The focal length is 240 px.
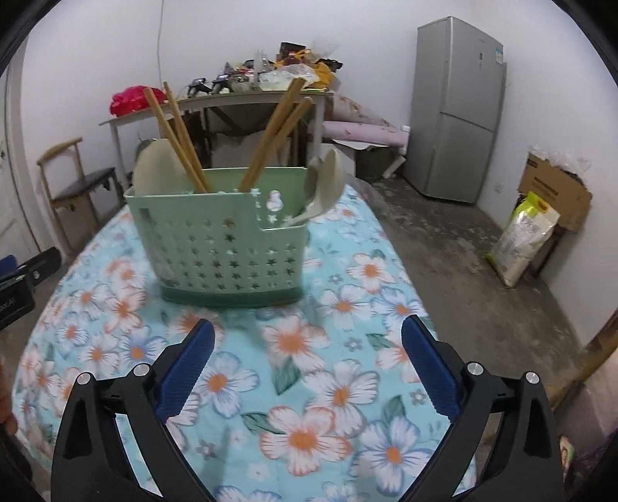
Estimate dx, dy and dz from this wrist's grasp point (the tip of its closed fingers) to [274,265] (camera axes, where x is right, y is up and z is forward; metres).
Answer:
(-0.033, 0.026, 0.106)

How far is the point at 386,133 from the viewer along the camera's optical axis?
5.650 ft

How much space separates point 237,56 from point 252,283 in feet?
7.499

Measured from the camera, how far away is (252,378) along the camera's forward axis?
195 millimetres

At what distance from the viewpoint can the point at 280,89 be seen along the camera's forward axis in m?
0.843

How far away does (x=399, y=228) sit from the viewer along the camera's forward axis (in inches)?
54.24

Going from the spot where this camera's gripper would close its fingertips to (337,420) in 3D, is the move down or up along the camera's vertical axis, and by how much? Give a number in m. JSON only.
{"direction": "down", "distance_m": 0.104}

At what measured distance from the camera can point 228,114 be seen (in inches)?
64.52

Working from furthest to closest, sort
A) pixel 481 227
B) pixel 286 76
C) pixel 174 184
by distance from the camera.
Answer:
pixel 481 227
pixel 286 76
pixel 174 184

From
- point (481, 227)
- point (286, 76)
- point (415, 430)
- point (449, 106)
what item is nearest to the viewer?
point (415, 430)

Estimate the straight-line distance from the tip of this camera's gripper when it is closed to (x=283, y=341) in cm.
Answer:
11.6

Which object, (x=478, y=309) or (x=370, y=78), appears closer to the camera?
(x=478, y=309)

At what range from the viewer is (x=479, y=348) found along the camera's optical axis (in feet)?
2.376

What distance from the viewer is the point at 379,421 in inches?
6.39

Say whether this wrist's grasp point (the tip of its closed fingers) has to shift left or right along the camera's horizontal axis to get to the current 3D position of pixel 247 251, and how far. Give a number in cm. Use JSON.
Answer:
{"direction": "left", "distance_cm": 5.5}

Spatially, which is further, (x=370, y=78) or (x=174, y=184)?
(x=370, y=78)

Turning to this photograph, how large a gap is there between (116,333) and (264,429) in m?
0.197

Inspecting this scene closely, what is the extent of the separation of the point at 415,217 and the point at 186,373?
1675mm

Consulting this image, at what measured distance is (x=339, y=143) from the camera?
5.512ft

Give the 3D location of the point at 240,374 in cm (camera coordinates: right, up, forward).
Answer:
(-6.1, -11.1, 19.7)

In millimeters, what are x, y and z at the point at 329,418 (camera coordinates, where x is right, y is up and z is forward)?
(20, -139, 168)

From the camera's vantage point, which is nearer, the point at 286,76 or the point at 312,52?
the point at 286,76

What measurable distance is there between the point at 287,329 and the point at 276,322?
1.6 centimetres

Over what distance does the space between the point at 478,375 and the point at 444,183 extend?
6.767 ft

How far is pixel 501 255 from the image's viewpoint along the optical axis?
1.018m

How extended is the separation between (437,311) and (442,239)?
0.624m

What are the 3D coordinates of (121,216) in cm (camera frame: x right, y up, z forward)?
(-42.0, 8.9, 41.4)
